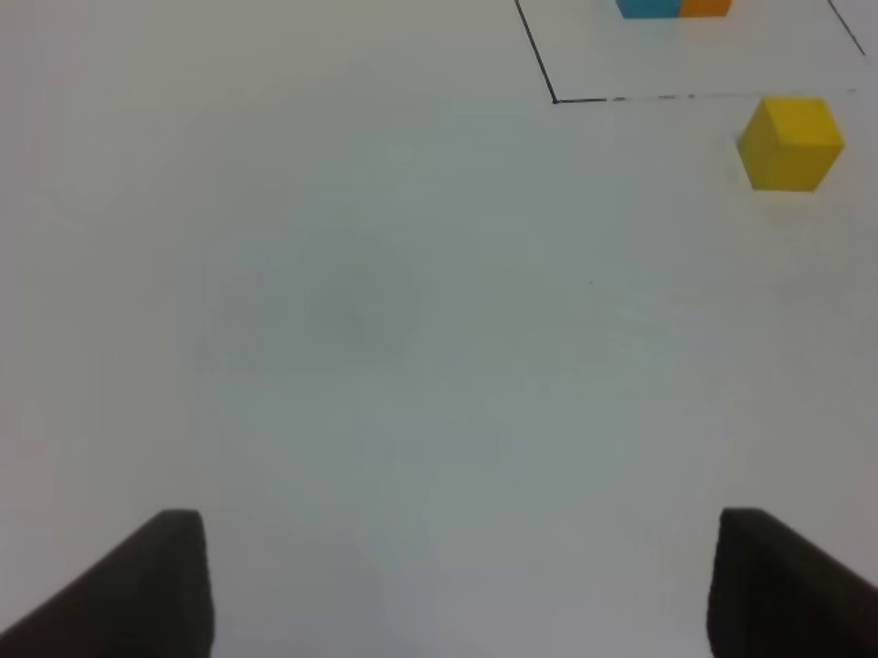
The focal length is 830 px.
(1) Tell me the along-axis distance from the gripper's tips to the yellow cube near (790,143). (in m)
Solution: I'd say 0.377 m.
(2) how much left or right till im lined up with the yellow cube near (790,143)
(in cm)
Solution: It's 19.4 cm right.
